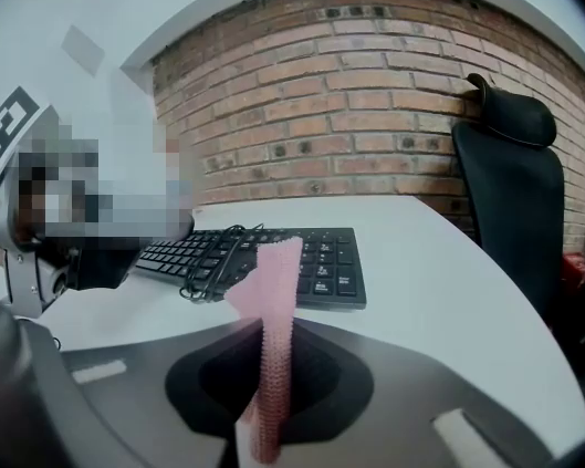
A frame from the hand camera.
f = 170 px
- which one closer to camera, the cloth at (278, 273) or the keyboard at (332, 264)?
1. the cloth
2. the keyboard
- 1
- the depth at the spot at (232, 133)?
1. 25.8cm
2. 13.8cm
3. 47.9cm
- 3
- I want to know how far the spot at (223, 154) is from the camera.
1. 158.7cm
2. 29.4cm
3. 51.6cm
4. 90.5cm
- 3
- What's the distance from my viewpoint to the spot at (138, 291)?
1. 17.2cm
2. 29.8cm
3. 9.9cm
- 1
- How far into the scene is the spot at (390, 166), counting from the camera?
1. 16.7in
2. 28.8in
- 1
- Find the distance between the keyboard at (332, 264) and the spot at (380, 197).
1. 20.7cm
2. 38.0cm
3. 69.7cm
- 2
